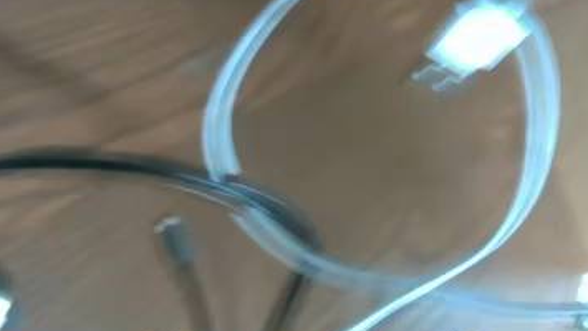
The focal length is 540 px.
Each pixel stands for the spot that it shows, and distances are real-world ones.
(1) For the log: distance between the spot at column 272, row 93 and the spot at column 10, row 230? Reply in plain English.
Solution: I get 216mm.
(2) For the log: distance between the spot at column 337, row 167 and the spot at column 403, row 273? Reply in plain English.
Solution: I get 119mm.
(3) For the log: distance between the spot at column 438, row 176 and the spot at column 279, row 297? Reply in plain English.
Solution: I get 260mm.
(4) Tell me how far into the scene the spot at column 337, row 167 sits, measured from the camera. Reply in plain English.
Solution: About 460mm.
